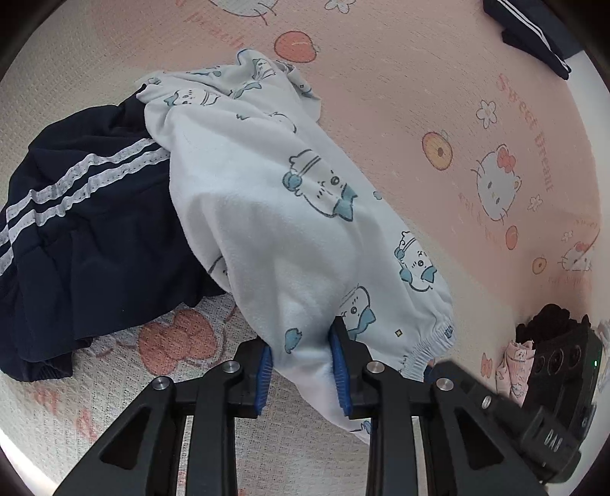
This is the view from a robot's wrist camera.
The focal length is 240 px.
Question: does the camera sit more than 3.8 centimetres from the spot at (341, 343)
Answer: Yes.

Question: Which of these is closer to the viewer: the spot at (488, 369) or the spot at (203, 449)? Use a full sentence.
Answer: From the camera's viewpoint, the closer of the spot at (488, 369) and the spot at (203, 449) is the spot at (203, 449).

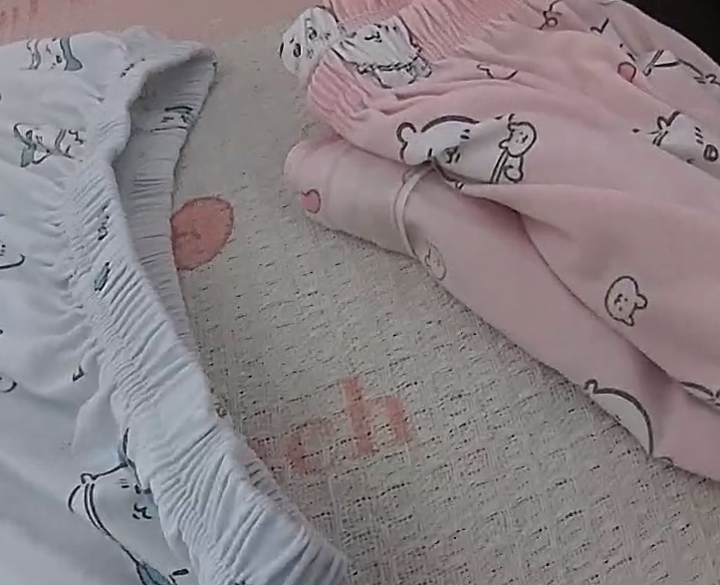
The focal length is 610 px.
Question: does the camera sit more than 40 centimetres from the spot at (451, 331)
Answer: No.

